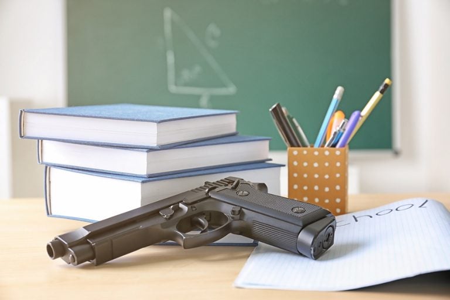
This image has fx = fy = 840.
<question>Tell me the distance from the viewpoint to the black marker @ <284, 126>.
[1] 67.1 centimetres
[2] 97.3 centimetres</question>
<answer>2</answer>
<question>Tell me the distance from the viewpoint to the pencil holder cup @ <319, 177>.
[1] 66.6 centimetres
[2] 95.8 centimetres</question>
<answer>2</answer>
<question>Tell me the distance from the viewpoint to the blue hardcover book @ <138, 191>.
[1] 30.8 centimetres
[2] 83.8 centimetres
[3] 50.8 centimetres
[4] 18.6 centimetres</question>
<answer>2</answer>
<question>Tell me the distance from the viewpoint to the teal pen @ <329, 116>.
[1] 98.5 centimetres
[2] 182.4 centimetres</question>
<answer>1</answer>
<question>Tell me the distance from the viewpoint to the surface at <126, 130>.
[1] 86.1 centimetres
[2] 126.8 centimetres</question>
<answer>1</answer>
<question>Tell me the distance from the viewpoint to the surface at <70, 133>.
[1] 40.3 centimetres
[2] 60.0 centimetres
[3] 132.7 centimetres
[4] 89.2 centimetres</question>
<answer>4</answer>
